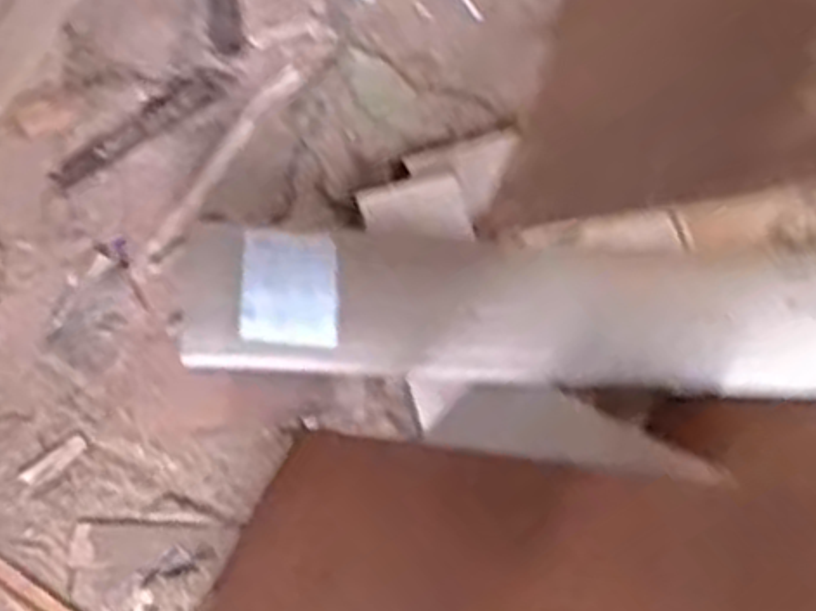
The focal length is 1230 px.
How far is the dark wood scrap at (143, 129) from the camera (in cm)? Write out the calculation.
Endpoints: (50, 178), (226, 69)
True span ≈ 24.3 cm
Span in the image = √((226 − 50)² + (178 − 69)²) = 207 px
Distance from the camera = focal length × true span ÷ span in the image = 1230 × 24.3 ÷ 207 = 144.4 cm
